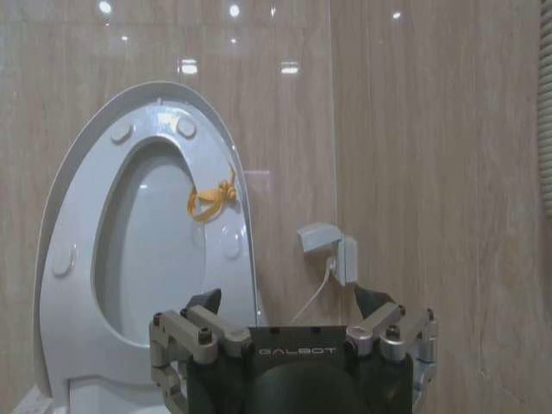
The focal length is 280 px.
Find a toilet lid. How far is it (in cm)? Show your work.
Location: (119, 232)
Opposite edges: (39, 244), (250, 224)
Apparent size = √((250 - 39)² + (244 - 224)²) = 212 px
Physical size ≈ 38.9 cm
Distance = focal length × physical size / apparent size = 280 × 38.9 / 212 = 51.4 cm
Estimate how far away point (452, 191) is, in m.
0.408
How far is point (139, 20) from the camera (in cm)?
83.6
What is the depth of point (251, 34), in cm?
88.1
